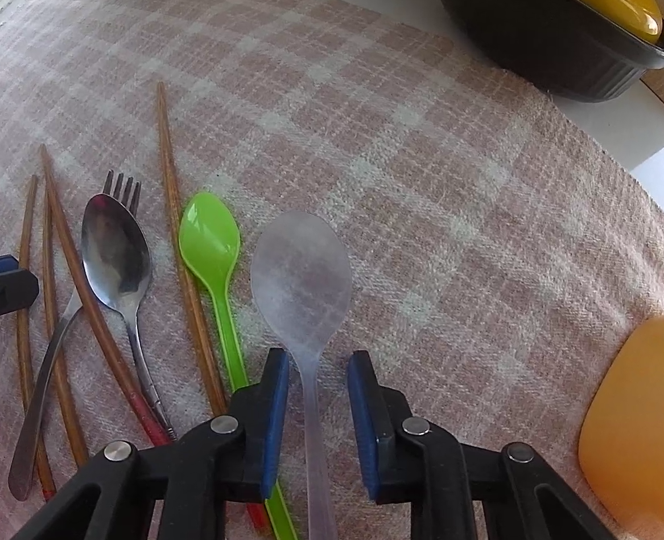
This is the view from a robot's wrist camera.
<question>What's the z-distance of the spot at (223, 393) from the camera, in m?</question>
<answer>0.122 m or so.</answer>
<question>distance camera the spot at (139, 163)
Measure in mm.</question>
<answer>Maybe 147 mm.</answer>
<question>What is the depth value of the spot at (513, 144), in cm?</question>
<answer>Somewhere near 15.2 cm.</answer>
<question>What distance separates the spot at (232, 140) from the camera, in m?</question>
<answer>0.149 m from the camera.</answer>
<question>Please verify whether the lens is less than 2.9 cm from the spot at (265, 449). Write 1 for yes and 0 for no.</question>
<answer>0</answer>
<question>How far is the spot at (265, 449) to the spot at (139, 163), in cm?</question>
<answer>Somewhere around 14.3 cm.</answer>
